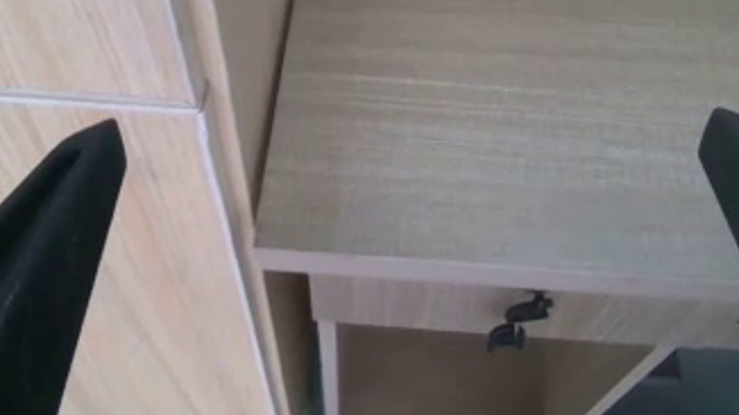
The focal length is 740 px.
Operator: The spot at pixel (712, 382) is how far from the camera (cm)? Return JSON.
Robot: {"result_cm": 114.8}
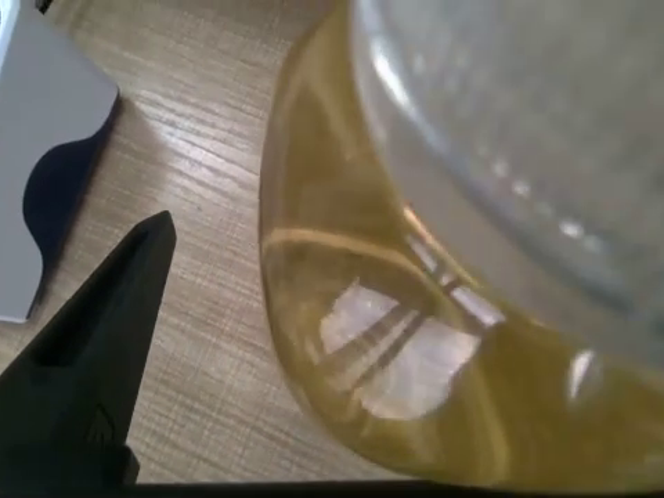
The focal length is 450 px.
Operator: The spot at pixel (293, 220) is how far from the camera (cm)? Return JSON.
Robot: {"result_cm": 17.8}
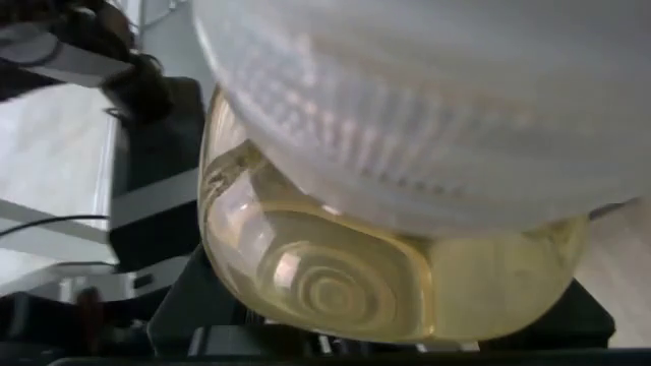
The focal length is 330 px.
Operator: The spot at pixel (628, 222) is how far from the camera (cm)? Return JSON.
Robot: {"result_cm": 31.3}
